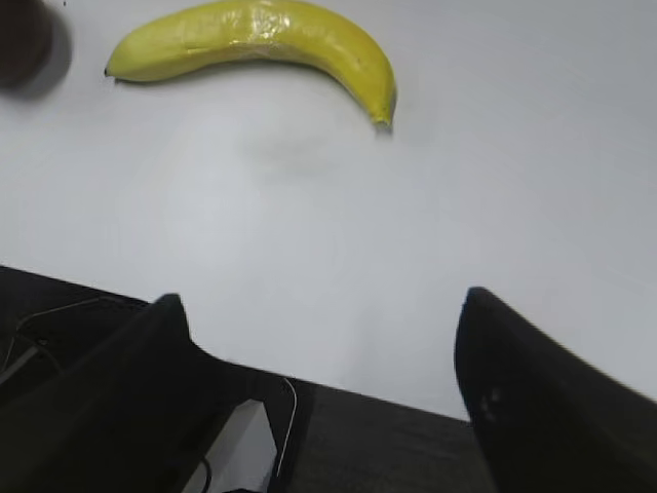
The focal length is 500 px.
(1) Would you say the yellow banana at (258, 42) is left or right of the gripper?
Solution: left
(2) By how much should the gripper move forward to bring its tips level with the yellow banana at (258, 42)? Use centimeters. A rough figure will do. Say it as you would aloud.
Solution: twenty-one centimetres
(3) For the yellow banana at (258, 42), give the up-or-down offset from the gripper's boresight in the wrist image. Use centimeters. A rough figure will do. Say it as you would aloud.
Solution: up: five centimetres
